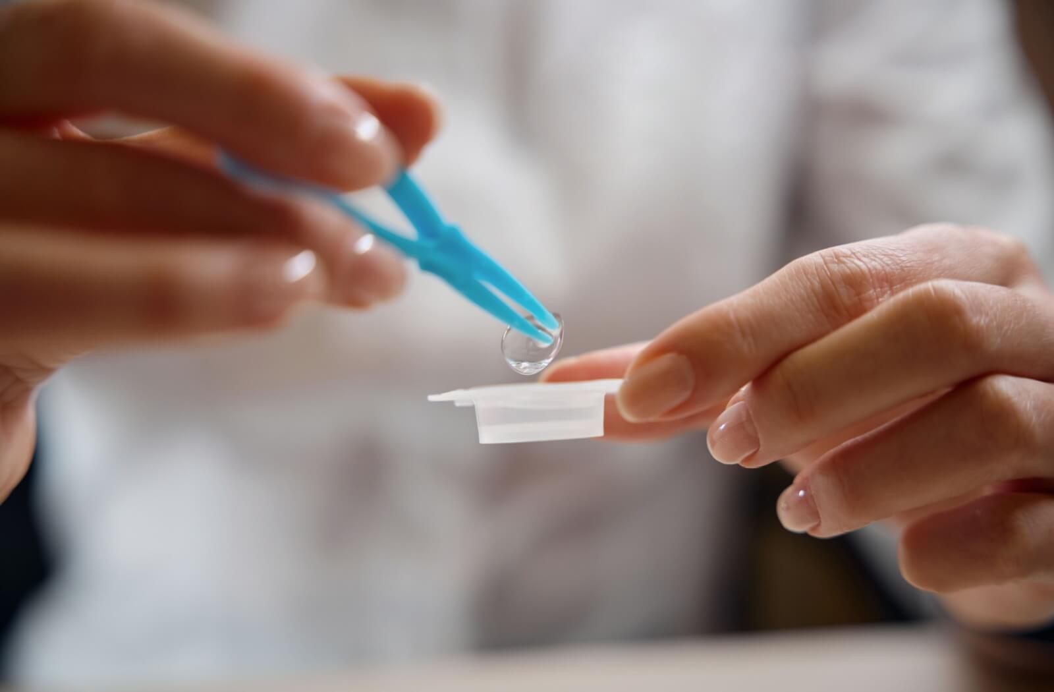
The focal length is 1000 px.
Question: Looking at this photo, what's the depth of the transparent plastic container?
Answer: 21.2 centimeters

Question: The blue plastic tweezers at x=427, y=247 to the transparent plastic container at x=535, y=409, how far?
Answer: 4.2 centimeters

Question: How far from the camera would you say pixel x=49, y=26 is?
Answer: 17.1 centimeters

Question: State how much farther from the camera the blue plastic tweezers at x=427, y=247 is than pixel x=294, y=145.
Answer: 2.9 centimeters

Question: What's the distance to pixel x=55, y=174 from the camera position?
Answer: 17.2 centimeters

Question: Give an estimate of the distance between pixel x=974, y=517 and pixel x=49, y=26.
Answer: 21.5 centimeters

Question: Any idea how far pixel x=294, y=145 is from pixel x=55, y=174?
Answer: 4.3 centimeters

